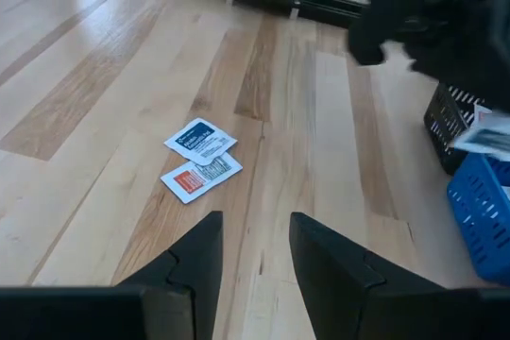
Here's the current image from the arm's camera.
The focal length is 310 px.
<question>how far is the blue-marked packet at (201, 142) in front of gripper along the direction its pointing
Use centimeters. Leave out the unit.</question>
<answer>17.9</answer>
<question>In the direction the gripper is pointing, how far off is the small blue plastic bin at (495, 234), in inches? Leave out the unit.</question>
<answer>3.7</answer>
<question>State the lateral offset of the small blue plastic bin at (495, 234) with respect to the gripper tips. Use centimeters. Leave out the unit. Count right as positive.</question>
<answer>18.3</answer>
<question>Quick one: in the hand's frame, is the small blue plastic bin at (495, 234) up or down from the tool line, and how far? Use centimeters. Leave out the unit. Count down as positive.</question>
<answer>6.4</answer>
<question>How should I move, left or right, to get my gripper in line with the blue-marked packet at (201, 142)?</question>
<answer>left</answer>
